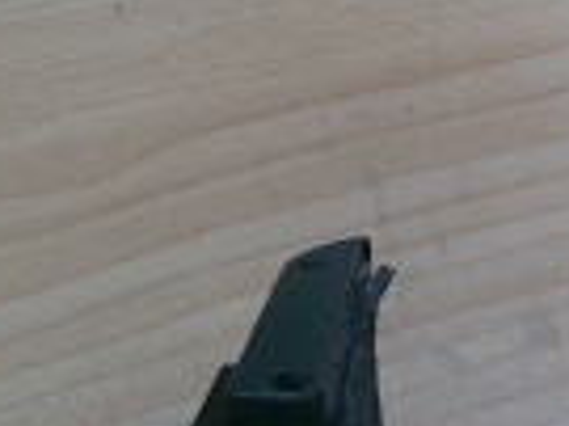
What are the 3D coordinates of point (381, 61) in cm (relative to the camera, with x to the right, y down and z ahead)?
(2.0, -3.1, 18.6)

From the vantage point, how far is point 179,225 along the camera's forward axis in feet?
0.557

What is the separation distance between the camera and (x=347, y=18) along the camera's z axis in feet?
0.636

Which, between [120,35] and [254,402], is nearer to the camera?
[254,402]

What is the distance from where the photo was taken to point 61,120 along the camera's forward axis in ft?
0.615

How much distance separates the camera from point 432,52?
0.186 m

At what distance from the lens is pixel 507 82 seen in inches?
7.05

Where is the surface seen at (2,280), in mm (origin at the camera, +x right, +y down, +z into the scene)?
(-48, 12, 168)

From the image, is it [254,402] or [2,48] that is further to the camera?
[2,48]

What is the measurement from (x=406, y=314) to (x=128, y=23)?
0.297 ft

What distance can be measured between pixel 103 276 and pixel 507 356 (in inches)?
2.82

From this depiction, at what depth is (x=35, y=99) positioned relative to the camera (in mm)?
191

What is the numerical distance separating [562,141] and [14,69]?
0.111 meters

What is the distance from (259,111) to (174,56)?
0.024 metres

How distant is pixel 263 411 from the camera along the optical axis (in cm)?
7.3

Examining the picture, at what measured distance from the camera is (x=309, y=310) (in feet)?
0.282

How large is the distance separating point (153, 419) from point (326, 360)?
79 millimetres

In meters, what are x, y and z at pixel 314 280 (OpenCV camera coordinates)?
(0.003, 0.007, 0.092)

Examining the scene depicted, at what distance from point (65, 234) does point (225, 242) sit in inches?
1.15

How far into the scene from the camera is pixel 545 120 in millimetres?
173

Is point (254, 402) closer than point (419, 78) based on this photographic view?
Yes
